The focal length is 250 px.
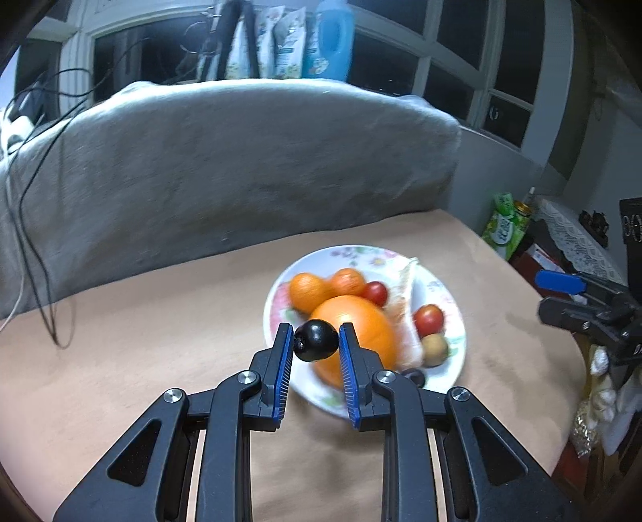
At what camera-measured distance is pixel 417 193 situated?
1.173ft

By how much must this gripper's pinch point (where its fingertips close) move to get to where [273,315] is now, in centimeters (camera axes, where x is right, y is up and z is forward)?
(-3.5, -0.5, 6.5)

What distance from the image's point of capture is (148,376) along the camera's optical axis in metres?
0.156

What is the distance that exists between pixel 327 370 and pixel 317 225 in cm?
21.0

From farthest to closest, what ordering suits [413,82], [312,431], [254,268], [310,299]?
[413,82]
[254,268]
[310,299]
[312,431]

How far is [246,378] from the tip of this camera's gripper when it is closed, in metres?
0.058

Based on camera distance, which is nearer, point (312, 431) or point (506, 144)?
point (312, 431)

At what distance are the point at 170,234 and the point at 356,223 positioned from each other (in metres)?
0.249

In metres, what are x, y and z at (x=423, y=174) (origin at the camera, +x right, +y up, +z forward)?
(0.163, 0.141, 0.333)

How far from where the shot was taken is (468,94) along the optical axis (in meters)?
1.165

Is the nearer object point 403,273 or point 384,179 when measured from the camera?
point 403,273

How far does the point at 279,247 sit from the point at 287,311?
11.0 centimetres

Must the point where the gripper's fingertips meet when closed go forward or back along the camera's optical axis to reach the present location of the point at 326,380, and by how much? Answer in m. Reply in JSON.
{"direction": "forward", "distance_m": 0.031}

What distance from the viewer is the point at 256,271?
263mm

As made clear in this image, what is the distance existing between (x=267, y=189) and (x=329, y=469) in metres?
0.262

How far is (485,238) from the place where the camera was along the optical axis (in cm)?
61.3

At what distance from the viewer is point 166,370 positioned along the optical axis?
0.541 feet

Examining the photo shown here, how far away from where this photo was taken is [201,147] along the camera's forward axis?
0.609ft

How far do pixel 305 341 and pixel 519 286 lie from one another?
14.35 inches

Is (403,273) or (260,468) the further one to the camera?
(403,273)

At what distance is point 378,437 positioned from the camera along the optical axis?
0.149 m

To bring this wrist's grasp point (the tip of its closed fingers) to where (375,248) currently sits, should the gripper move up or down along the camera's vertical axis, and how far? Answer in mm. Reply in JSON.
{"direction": "up", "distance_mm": 55}

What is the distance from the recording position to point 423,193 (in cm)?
36.4

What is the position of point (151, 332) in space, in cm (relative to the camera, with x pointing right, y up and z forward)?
(-15.3, -6.1, 18.6)

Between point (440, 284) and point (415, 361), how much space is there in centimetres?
10.0

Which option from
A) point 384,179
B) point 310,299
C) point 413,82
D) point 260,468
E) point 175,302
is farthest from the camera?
point 413,82

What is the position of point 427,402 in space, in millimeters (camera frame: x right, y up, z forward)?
(38, -47, 69)
